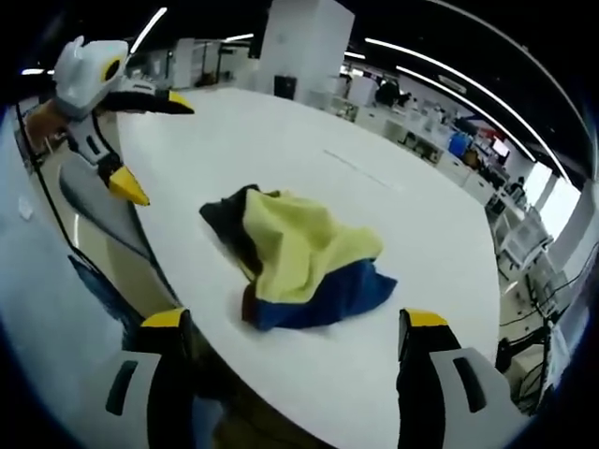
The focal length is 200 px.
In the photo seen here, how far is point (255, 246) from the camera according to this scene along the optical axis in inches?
10.50

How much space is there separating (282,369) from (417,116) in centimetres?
254.2

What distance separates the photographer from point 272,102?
44.27 inches

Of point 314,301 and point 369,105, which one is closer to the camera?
point 314,301

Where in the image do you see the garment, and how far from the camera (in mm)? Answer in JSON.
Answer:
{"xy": [298, 257], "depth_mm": 241}

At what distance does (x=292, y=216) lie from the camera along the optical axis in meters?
0.313

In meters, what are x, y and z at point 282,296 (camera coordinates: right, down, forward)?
(-0.015, 0.079, 0.207)

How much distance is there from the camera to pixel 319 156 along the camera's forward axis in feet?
1.944

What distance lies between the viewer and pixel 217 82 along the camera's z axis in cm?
574.0

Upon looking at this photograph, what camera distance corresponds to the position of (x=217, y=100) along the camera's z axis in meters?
1.044

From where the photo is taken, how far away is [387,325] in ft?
0.798

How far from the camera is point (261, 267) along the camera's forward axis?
25.7 centimetres

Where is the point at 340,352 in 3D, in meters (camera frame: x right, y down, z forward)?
(0.056, 0.161, 0.209)

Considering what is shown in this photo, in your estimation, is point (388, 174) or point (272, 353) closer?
point (272, 353)

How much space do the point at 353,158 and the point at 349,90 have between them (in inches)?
85.66

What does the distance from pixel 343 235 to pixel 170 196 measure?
34.0 centimetres

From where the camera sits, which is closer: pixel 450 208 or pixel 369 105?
pixel 450 208

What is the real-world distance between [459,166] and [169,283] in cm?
253.7
